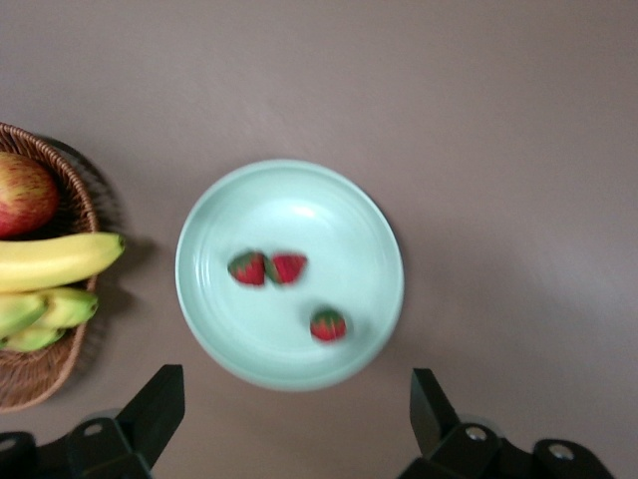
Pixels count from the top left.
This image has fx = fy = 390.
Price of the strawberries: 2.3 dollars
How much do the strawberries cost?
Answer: 2.3 dollars
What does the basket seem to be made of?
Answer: Woven wicker
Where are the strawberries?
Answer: The strawberries are on the plate.
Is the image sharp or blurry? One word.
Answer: Blurry
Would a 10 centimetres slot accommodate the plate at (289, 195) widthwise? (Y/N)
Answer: N
